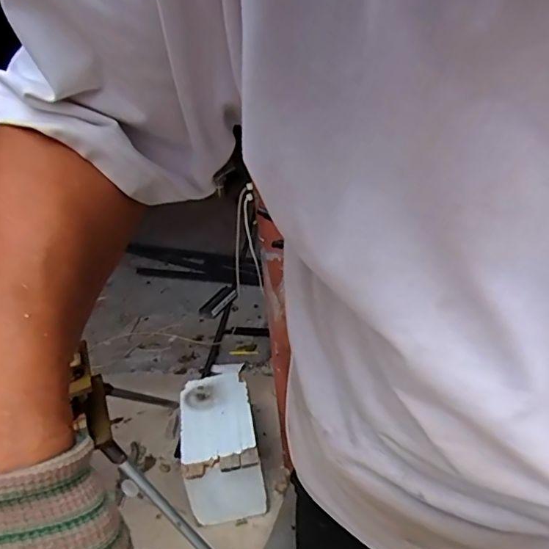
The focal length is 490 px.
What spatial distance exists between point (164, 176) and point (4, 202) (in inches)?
3.45

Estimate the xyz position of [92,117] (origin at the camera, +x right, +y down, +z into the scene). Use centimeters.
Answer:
(-9.6, -8.3, 25.9)

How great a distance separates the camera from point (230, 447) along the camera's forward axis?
123.3 cm

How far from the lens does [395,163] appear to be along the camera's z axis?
0.18 m

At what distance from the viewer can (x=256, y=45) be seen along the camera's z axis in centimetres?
17.1

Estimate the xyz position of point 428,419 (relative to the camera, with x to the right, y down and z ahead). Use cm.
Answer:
(8.1, 7.6, 25.8)

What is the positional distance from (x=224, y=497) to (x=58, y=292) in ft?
3.84

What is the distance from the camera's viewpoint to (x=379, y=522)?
15.95 inches

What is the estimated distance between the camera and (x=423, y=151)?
6.76 inches

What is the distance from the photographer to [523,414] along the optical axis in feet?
0.74

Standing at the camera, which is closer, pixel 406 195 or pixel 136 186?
pixel 406 195

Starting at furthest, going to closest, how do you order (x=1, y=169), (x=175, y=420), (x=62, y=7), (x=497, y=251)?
(x=175, y=420), (x=1, y=169), (x=62, y=7), (x=497, y=251)

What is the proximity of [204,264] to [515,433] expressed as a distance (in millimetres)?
2580

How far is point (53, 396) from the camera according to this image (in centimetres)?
18.2

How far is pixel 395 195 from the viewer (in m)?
0.18

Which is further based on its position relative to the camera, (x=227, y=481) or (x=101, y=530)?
(x=227, y=481)

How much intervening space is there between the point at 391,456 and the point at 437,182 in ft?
0.74

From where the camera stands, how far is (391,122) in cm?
17.0

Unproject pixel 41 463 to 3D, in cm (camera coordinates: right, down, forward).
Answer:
(-7.9, 6.4, 16.8)

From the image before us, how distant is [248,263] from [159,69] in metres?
2.06

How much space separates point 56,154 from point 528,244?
8.76 inches

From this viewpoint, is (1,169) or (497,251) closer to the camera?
(497,251)

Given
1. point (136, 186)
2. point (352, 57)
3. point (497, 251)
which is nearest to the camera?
point (352, 57)
